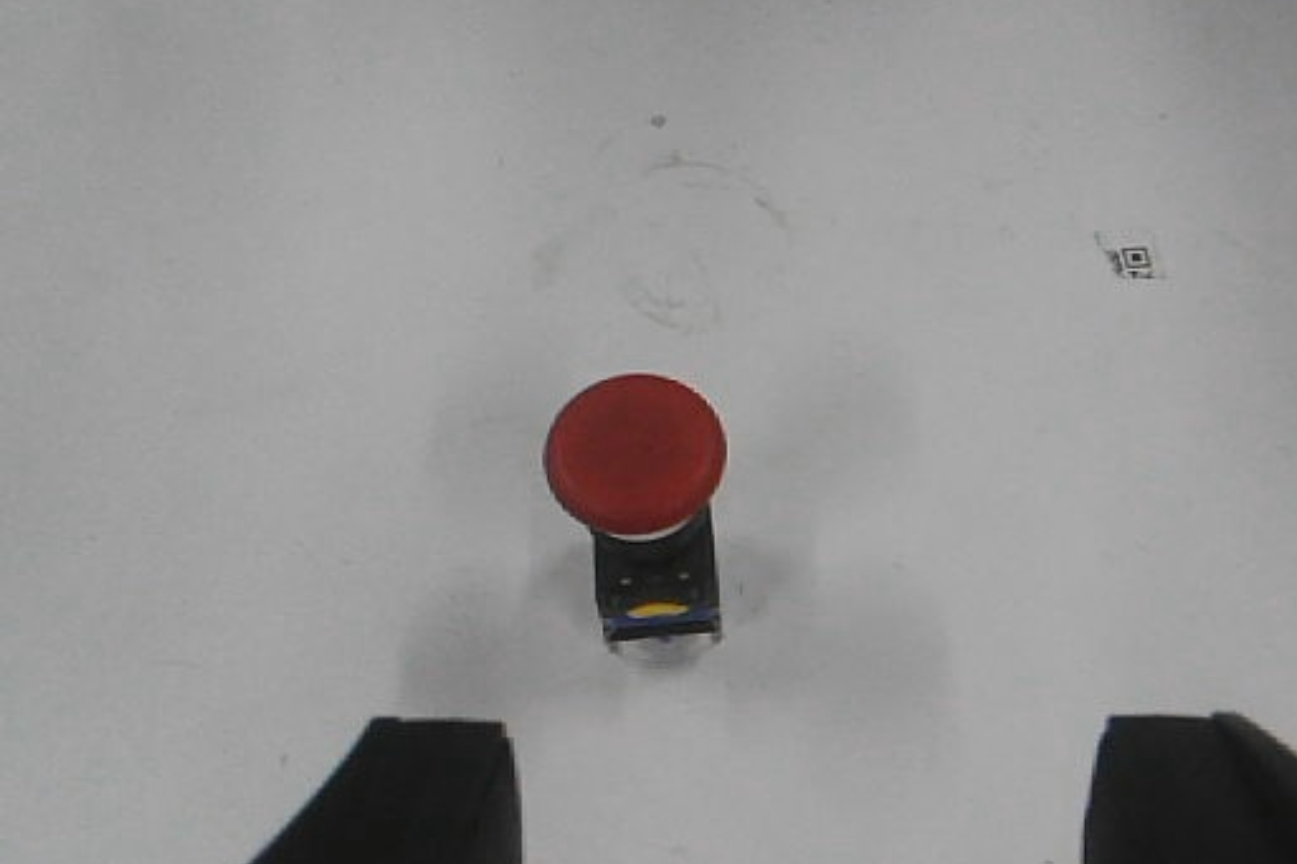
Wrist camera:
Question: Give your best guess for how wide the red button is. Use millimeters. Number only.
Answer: 38

